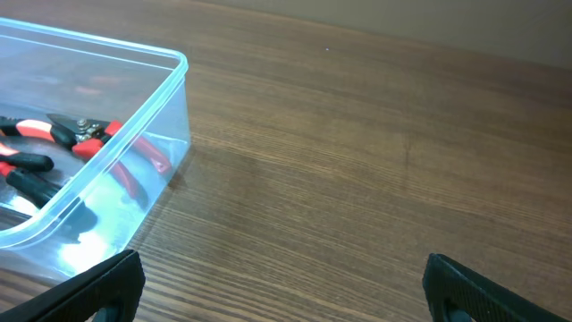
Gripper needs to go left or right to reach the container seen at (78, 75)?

Left, no doubt.

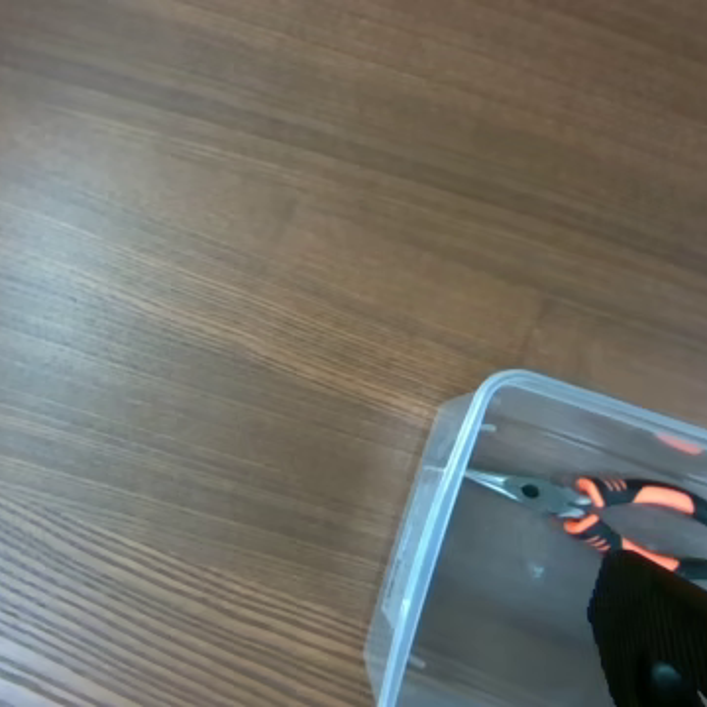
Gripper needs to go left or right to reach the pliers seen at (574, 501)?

Right, no doubt.

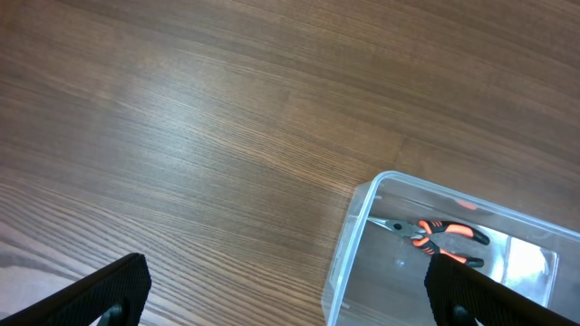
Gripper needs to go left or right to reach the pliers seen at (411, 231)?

Right, no doubt.

